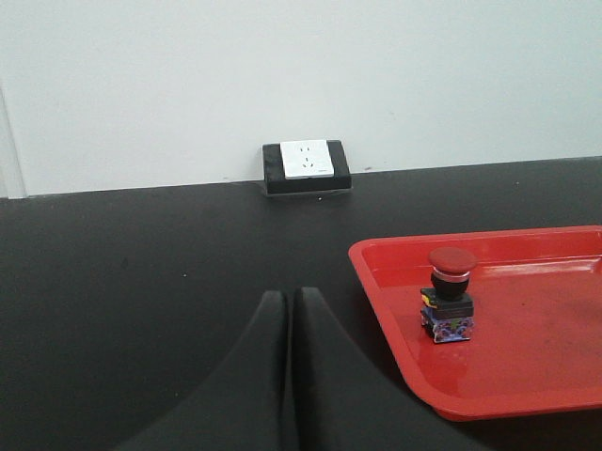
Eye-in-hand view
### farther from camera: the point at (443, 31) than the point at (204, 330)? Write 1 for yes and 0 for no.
1

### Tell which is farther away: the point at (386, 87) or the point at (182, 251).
point at (386, 87)

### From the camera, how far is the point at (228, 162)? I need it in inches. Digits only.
34.0

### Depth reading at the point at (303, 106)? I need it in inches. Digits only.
33.2

